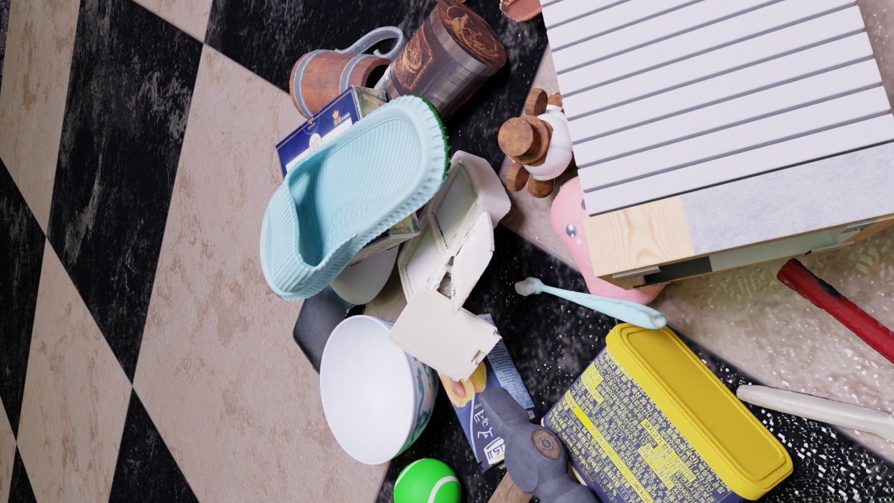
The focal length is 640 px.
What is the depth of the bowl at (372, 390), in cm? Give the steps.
Opposite edges: (375, 316), (375, 464)
Real size across the line of sight ≈ 15.0 cm
Apparent size = 464 - 316 = 148 px
Distance from the camera = focal length * real size / apparent size = 640 * 15.0 / 148 = 64.9 cm
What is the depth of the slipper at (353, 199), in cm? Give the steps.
Opposite edges: (261, 266), (439, 118)
Real size across the line of sight ≈ 20.0 cm
Apparent size = sqrt((439 - 261)^2 + (266 - 118)^2) = 231 px
Distance from the camera = focal length * real size / apparent size = 640 * 20.0 / 231 = 55.4 cm
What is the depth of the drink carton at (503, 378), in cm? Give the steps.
Opposite edges: (489, 314), (483, 471)
Real size across the line of sight ≈ 14.3 cm
Apparent size = sqrt((489 - 483)^2 + (471 - 314)^2) = 157 px
Distance from the camera = focal length * real size / apparent size = 640 * 14.3 / 157 = 58.3 cm
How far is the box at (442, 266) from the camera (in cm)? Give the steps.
Opposite edges: (469, 152), (441, 376)
Real size across the line of sight ≈ 19.8 cm
Apparent size = sqrt((469 - 441)^2 + (376 - 152)^2) = 226 px
Distance from the camera = focal length * real size / apparent size = 640 * 19.8 / 226 = 56.1 cm
